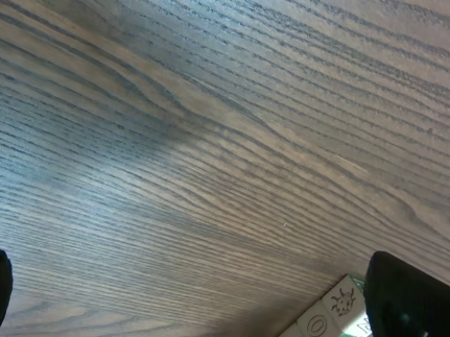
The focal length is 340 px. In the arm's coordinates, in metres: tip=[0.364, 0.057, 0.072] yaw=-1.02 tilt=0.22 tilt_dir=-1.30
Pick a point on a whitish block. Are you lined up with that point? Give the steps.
Whitish block: pixel (342, 299)
Where the gripper would land: (146, 137)
Error right in the image ≈ 0.141 m
Error up in the image ≈ -0.147 m
Image right, in the arm's axes = (cos(yaw), sin(yaw)) = (cos(-1.02), sin(-1.02)) = (0.523, -0.852)
Image up, in the arm's axes = (-sin(yaw), cos(yaw)) = (0.852, 0.523)
Move = error right × image right + error up × image up = 0.141 × (0.523, -0.852) + (-0.147) × (0.852, 0.523) = (-0.052, -0.197) m
Target = tip + move = (0.364, 0.057) + (-0.052, -0.197) = (0.312, -0.140) m
Distance to move = √((-0.052)² + (-0.197)²) = 0.204 m
Lined up (within 0.02 m)? 0.204 ≥ 0.02, so no
